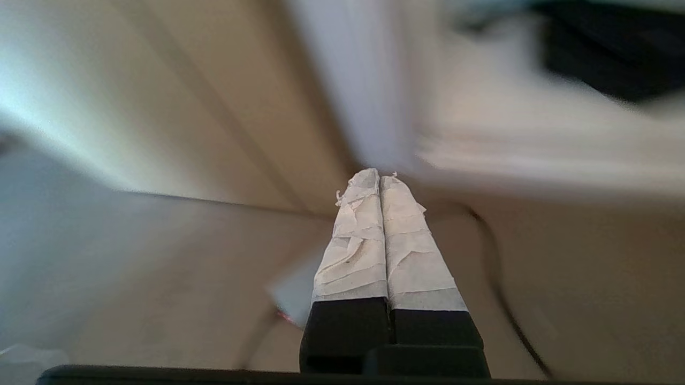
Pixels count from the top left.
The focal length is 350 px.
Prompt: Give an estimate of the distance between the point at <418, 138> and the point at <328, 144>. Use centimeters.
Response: It's about 19.9 cm.

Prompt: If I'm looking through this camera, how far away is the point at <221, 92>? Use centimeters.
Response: Somewhere near 50.4 cm.

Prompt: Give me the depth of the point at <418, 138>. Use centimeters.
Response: Somewhere near 66.5 cm.

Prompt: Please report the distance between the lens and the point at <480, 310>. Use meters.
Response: Depth: 0.659 m.

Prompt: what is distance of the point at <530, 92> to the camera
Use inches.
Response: Roughly 30.7 in from the viewpoint.

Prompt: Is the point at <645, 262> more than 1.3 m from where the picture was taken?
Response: No

